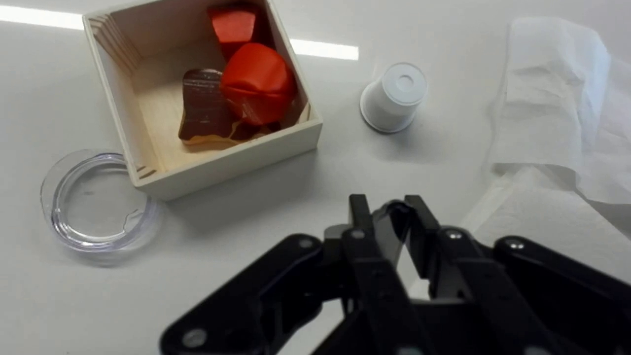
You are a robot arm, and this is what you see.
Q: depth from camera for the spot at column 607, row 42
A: 36.0cm.
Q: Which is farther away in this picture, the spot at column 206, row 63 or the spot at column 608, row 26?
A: The spot at column 608, row 26.
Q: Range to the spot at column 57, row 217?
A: 27.4cm.
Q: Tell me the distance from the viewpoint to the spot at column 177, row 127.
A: 30.2cm.
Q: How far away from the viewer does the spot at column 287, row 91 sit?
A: 26.5cm.
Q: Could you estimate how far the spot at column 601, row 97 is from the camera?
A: 33.7cm.
